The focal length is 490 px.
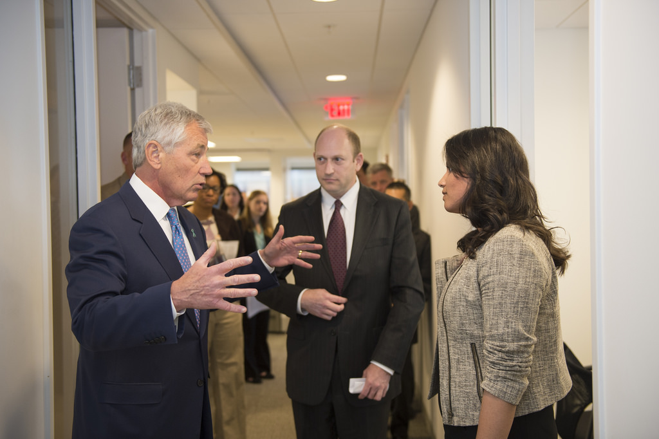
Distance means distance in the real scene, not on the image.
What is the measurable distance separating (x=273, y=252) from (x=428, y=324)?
7.38 feet

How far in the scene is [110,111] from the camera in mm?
3229

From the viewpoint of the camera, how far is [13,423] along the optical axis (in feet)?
5.54

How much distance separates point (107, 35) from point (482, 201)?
2867 mm

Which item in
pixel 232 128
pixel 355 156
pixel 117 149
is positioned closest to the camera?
pixel 355 156

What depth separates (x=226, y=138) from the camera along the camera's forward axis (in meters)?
10.7

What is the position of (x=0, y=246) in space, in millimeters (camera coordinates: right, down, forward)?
(-1109, 90, 1650)

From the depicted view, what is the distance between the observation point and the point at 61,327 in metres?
2.04

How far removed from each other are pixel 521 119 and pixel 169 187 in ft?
4.73

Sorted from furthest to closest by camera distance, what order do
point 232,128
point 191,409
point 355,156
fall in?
1. point 232,128
2. point 355,156
3. point 191,409

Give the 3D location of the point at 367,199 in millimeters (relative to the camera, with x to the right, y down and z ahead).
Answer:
(179, -95, 2281)

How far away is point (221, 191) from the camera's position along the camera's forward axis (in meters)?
4.03

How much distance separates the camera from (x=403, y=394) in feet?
11.8

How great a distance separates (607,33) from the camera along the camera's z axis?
121cm

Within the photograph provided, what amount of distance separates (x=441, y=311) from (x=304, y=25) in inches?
115

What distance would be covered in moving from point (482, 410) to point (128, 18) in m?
2.93

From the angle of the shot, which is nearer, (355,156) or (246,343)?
(355,156)

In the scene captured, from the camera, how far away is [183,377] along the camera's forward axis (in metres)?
1.59

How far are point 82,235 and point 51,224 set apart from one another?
0.70 metres

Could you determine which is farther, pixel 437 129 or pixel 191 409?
pixel 437 129

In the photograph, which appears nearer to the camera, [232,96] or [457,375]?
[457,375]

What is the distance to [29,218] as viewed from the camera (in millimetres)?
1779

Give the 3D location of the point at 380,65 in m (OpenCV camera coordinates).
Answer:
(0.52, -1.58, 5.05)
